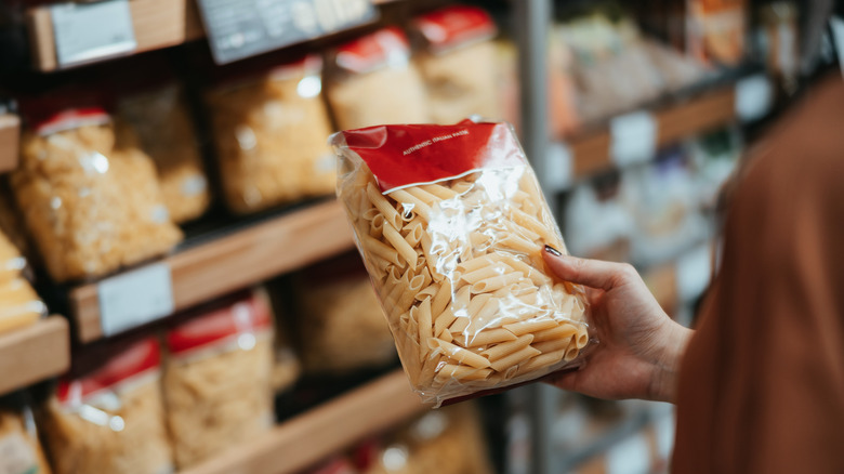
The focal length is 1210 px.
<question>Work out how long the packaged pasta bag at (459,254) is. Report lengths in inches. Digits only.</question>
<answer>9.1</answer>
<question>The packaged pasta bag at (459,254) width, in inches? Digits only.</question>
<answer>6.0</answer>
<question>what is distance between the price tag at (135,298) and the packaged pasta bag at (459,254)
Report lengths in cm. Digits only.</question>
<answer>36.7</answer>
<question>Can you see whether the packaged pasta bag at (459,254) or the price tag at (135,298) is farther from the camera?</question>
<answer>price tag</answer>
